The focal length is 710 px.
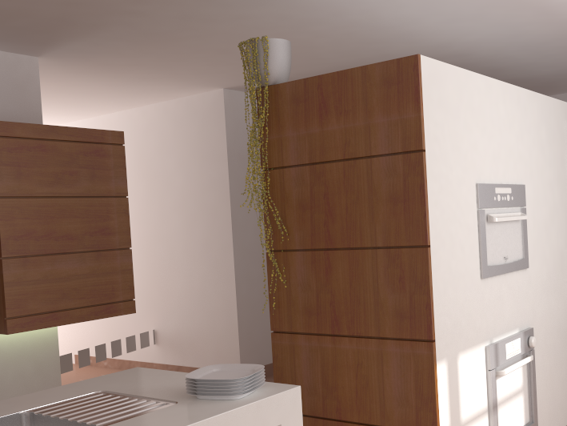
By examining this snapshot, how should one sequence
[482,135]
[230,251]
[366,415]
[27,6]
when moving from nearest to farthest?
[366,415]
[482,135]
[27,6]
[230,251]

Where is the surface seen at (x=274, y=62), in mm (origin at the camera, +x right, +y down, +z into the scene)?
(-40, -715, 3436)

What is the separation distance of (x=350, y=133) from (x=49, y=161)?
204 cm

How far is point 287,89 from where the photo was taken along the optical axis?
11.2ft

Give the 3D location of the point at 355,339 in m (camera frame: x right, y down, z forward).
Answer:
(0.33, 0.58, 3.18)

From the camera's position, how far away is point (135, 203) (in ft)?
22.3

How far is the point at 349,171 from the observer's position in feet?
10.5

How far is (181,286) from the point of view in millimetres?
6439

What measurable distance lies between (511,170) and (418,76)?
103 cm

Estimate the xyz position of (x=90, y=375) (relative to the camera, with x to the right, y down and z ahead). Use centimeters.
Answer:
(-185, 155, 683)

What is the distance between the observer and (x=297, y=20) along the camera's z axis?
4.16 metres

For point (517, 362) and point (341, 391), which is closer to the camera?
point (341, 391)

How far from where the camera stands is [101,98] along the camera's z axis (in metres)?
6.25

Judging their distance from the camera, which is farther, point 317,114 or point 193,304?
point 193,304

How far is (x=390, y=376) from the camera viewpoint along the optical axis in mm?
3070

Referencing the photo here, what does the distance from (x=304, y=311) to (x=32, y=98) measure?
8.09ft

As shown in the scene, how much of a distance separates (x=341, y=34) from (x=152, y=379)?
9.02 feet

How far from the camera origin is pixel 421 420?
2.98 meters

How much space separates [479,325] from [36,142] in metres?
2.73

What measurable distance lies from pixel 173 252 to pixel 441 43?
10.0 feet

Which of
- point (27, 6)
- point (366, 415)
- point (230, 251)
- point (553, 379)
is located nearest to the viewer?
point (366, 415)

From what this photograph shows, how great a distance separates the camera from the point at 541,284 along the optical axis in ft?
13.0
